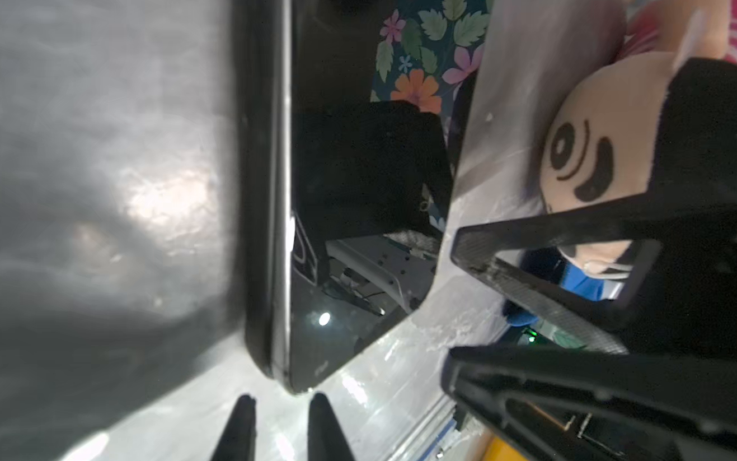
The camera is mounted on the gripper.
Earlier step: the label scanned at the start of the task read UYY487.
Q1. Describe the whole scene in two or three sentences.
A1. A glossy black rectangular device lies on a shiny grey surface, with a colourful flower pattern reflected in it. A soft doll with a drawn face is at the upper right, partly hidden by black gripper parts. A few other objects are partly visible along the bottom edge.

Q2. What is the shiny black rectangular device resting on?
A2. It is resting on a shiny grey surface.

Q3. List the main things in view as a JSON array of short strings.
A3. ["shiny black rectangular device", "doll", "black gripper parts", "grey surface"]

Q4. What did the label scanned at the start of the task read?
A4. The label read UYY487.

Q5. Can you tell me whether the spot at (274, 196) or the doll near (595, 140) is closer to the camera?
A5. spot at (274, 196)

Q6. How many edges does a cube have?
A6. Twelve edges

